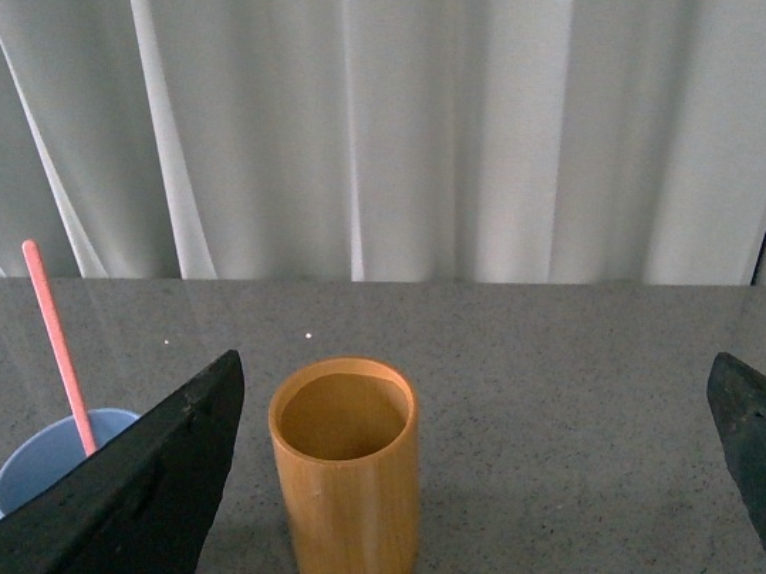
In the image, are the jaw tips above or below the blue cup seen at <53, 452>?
above
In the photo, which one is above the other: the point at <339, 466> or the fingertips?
the fingertips
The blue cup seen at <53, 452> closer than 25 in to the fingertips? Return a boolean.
true
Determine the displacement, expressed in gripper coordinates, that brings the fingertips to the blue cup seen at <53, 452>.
left by 8.9 in; down by 8.1 in; forward by 5.8 in
